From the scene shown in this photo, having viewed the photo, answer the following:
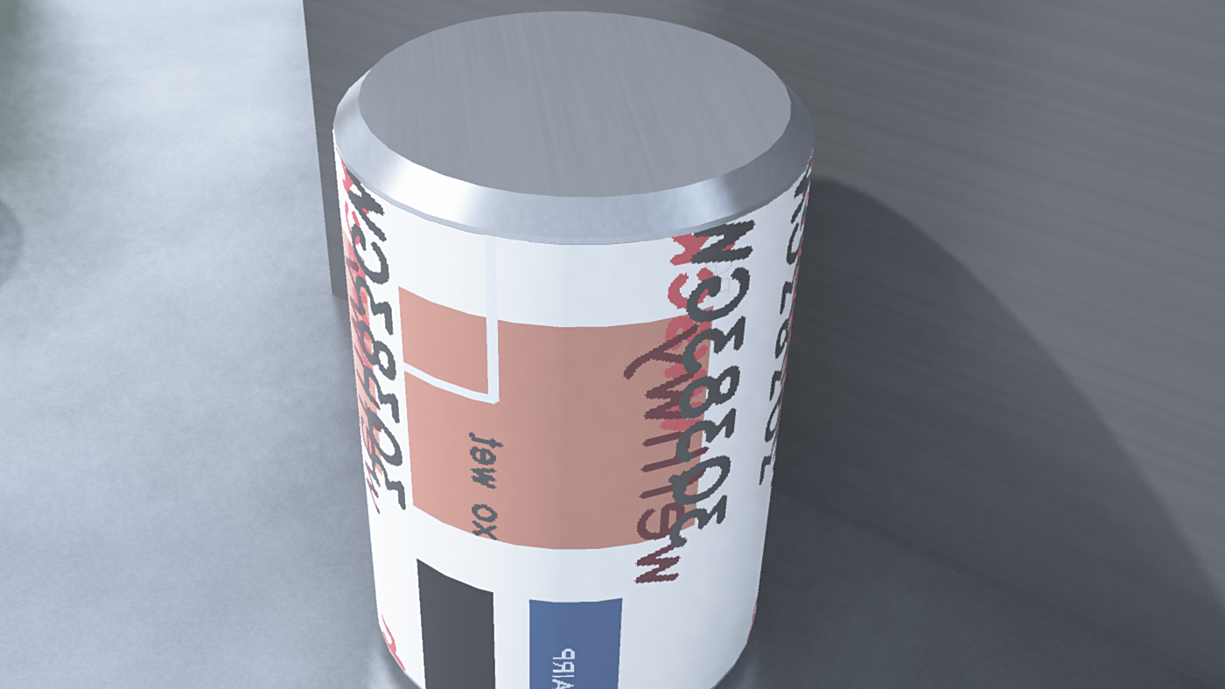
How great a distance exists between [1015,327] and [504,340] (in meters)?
0.104

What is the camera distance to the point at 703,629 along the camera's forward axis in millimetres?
242

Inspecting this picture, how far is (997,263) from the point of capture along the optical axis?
0.816 feet

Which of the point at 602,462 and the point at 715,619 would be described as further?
the point at 715,619

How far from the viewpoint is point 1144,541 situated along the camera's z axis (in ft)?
0.848

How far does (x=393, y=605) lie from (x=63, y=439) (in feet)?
0.360

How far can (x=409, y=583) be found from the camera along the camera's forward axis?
0.239 m

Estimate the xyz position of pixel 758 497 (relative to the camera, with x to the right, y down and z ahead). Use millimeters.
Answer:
(25, 26, 238)

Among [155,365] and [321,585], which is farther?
[155,365]

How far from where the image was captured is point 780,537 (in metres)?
0.295

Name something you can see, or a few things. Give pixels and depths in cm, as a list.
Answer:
- can (570, 344): 19.6 cm

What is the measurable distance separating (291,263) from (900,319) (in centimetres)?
18.1

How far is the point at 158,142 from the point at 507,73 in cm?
24.8

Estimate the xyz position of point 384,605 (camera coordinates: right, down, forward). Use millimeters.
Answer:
(-41, 47, 254)

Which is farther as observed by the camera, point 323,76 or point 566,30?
point 323,76

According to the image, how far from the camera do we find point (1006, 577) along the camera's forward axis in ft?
0.922

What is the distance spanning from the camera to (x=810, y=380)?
0.286m

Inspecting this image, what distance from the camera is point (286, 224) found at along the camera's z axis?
0.395 m
